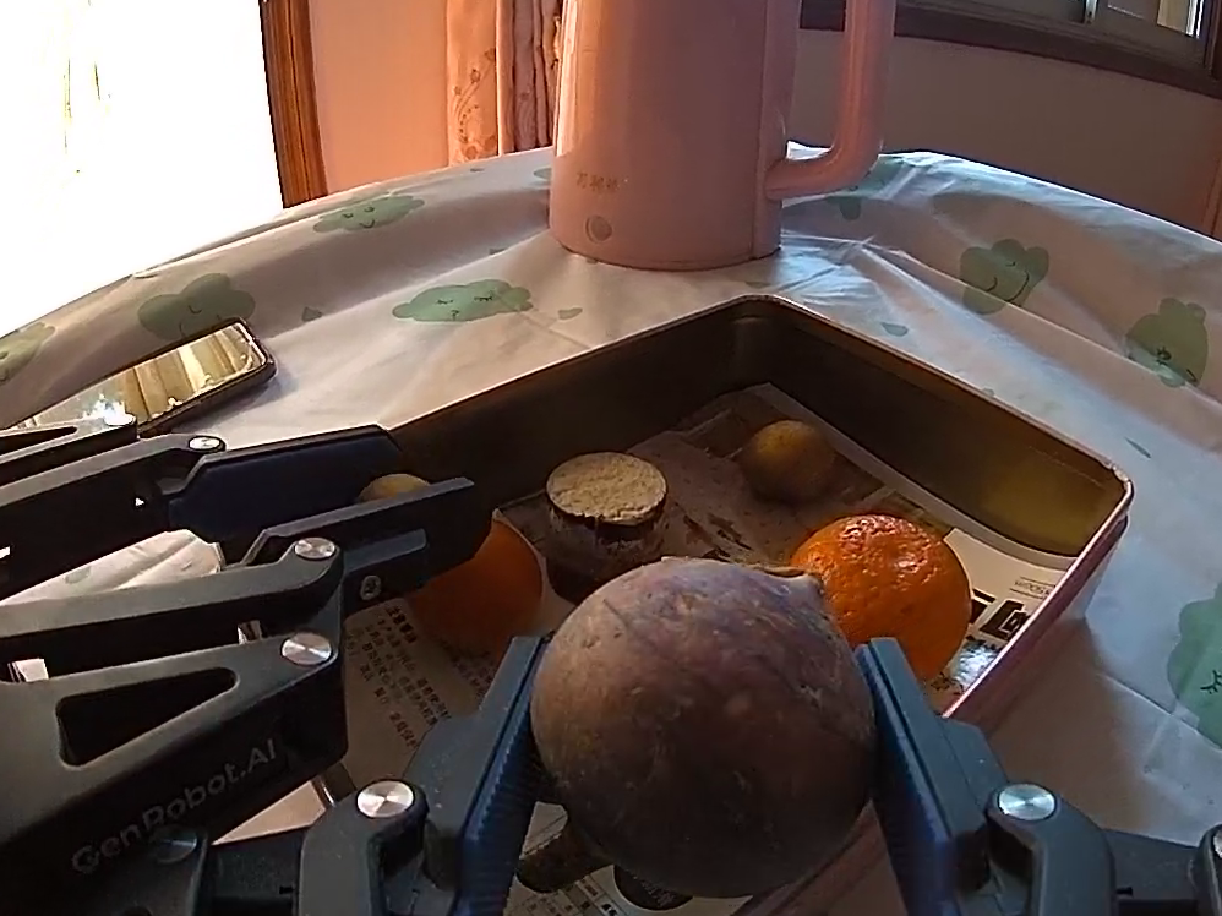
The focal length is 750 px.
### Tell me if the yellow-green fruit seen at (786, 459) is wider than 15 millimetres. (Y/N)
Y

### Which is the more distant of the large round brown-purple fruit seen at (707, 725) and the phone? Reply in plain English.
Looks like the phone.

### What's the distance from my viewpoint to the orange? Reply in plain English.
Roughly 173 millimetres.

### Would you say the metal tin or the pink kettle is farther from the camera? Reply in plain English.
It's the pink kettle.

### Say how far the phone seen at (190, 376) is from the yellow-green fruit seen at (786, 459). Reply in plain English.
Roughly 270 millimetres in a straight line.

